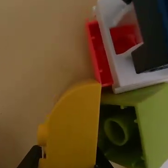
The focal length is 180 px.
By my estimate, the green block near column 158, row 129 is 8.0 centimetres from the camera.
The camera sees point column 59, row 155 at a depth of 6.7 centimetres.
The z-distance from the camera to point column 50, row 69 is 9.8 centimetres.
The scene depth at the yellow block near column 73, row 135 is 6.7 centimetres.
The camera is separated from point column 34, row 166 by 6.7 centimetres.
Point column 16, row 38 has a depth from the camera of 9.5 centimetres.
Measured in 3D, the distance from the green block near column 158, row 129 to the yellow block near column 73, row 135 is 3.8 centimetres.
